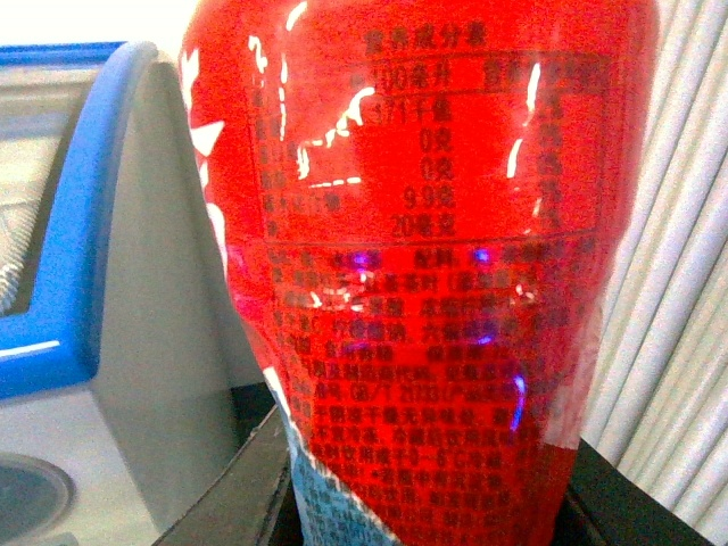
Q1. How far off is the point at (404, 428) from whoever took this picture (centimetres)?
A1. The camera sees the point at (404, 428) at a depth of 6.1 cm.

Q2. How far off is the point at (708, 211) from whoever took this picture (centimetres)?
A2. The camera sees the point at (708, 211) at a depth of 37.6 cm.

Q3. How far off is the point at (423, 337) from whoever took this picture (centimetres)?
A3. The camera sees the point at (423, 337) at a depth of 6.0 cm.

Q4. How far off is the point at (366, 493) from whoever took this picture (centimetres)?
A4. The camera sees the point at (366, 493) at a depth of 6.2 cm.

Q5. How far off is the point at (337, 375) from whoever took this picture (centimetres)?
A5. The camera sees the point at (337, 375) at a depth of 6.2 cm.

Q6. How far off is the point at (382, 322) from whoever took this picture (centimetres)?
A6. The camera sees the point at (382, 322) at a depth of 6.1 cm.

